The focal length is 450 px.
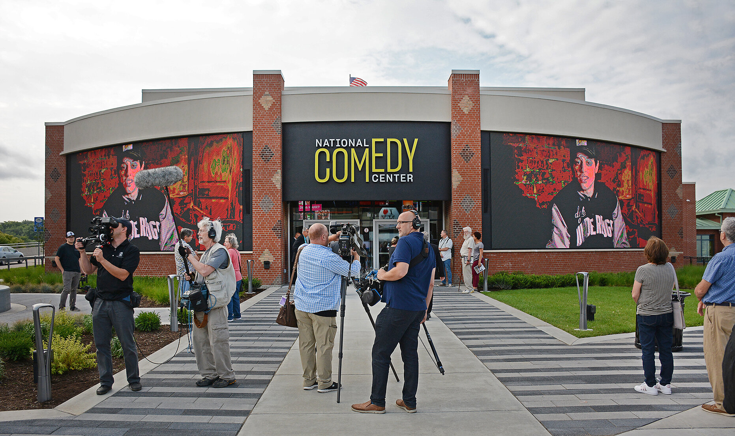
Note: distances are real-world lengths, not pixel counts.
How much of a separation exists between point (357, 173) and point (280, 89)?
4.39 m

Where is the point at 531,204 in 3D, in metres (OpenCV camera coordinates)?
(6.46, -0.51, 17.50)

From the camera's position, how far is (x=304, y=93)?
667 inches

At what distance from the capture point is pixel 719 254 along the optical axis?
15.3 ft

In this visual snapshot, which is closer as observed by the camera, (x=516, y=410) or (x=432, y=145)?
(x=516, y=410)

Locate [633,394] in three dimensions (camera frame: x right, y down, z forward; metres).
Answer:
(3.08, 2.04, 5.15)

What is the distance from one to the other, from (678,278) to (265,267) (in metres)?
15.2

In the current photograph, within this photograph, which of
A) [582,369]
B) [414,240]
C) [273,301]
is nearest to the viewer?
[414,240]

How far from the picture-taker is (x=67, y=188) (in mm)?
20109

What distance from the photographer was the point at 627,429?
421 cm

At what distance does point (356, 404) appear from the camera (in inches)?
186

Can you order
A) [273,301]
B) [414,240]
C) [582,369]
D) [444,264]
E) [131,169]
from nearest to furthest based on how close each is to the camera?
1. [414,240]
2. [582,369]
3. [273,301]
4. [444,264]
5. [131,169]

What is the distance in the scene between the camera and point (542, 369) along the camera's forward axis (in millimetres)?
6117

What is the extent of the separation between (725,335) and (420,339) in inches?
164

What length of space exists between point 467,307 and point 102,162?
1669cm

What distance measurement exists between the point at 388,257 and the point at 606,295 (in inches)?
295

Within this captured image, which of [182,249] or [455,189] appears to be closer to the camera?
[182,249]

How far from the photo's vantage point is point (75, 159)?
790 inches

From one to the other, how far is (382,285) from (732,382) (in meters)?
3.26

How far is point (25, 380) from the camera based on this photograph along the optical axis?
18.9 feet

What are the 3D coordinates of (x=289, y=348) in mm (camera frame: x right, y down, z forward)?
(-1279, 2143, 7309)

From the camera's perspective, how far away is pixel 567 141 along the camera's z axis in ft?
59.3
